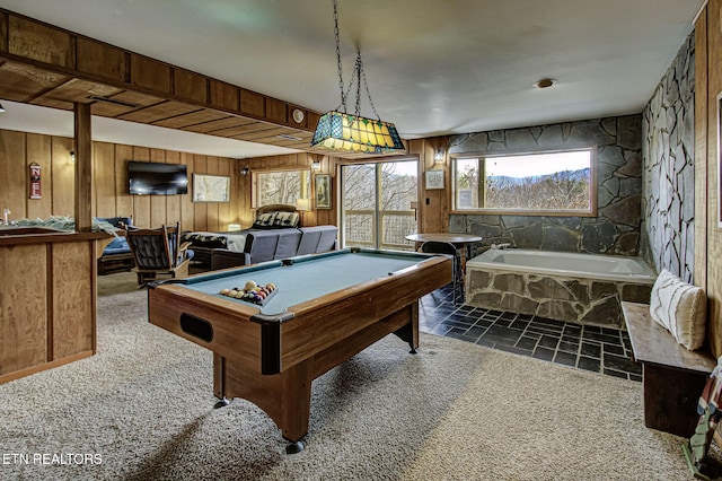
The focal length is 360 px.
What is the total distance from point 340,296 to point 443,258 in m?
1.46

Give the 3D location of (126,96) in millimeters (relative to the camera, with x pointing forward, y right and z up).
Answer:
(3076, -1982, 1218)

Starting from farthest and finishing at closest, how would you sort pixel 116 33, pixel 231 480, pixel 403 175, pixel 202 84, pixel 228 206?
pixel 228 206 > pixel 403 175 > pixel 202 84 > pixel 116 33 > pixel 231 480

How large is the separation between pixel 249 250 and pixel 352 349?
3582 millimetres

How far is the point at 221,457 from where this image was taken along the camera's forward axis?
5.81 ft

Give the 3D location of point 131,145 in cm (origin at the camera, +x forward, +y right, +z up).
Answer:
(771, -487, 202)

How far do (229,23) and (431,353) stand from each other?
2.86 metres

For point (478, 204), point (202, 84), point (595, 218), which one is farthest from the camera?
point (478, 204)

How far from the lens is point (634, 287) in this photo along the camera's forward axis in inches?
142

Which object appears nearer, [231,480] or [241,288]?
[231,480]

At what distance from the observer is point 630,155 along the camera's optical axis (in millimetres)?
4965

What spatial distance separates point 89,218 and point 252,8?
86.0 inches

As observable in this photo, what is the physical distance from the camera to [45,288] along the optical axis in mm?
2764

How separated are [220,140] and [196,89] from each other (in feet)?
12.2

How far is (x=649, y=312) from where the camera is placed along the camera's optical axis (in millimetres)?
2645

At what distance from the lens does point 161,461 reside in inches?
68.3

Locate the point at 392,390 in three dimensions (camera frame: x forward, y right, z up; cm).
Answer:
(242, 21, -100)

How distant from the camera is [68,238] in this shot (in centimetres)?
285

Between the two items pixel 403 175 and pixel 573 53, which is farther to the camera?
pixel 403 175

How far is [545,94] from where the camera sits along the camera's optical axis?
404cm

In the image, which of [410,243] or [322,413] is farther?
[410,243]

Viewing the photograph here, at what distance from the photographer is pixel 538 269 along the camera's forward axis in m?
4.10

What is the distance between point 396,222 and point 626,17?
532cm
